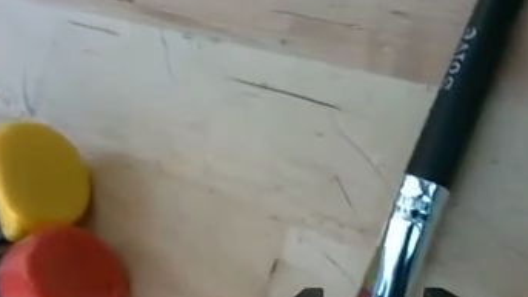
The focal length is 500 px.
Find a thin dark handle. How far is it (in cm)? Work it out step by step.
Position in the image: (454, 114)
Endpoints: (458, 49), (498, 66)
Size in pixels = sqrt((498 - 458)^2 + (66 - 49)^2) = 43 px
Actual size: about 1.0 cm
Distance from the camera = focal length * actual size / size in pixels = 500 * 1.0 / 43 = 11.6 cm
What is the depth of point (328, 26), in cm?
14.3
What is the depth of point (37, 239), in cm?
13.2
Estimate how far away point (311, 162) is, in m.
0.138
